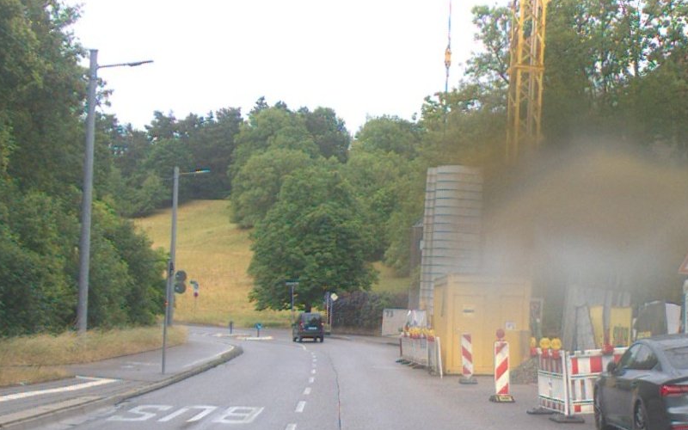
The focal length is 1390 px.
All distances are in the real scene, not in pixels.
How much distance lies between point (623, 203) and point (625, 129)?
9.78 ft

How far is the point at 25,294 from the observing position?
39.5m

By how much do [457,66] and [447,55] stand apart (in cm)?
671

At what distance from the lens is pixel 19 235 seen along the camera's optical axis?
1628 inches

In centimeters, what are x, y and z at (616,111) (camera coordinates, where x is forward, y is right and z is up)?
(5440, 1070, 389)

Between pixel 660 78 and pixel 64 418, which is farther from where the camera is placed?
pixel 660 78

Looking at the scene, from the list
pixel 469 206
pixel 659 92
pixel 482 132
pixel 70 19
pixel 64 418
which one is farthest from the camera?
pixel 482 132

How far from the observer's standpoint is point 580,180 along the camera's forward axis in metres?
54.8

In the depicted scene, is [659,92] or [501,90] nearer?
[659,92]

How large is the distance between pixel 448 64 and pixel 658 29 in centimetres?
1507

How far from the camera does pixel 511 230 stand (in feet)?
164

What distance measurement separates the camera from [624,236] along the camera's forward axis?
2167 inches

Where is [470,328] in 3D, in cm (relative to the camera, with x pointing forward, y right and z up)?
(4072, 375, -318)

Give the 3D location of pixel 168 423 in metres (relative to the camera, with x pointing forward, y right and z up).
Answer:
(20.11, -2.53, -2.88)

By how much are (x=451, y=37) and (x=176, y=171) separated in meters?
29.4

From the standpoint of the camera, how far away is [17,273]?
131 feet

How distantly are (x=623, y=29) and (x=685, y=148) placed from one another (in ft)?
19.9

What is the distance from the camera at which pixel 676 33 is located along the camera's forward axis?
60047mm

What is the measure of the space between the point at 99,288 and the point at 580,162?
21.0 metres

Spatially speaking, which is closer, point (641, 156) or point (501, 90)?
point (641, 156)

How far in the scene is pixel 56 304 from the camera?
43.8m

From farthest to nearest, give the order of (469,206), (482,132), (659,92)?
(482,132)
(659,92)
(469,206)

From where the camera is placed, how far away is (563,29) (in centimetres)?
5349
